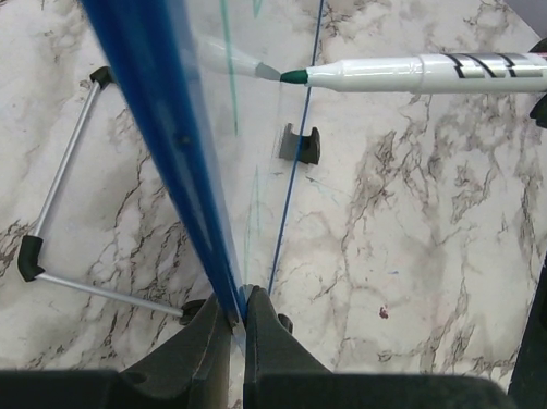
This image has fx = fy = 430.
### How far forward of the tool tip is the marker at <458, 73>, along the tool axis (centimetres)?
2.0 centimetres

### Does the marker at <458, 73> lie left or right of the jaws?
right

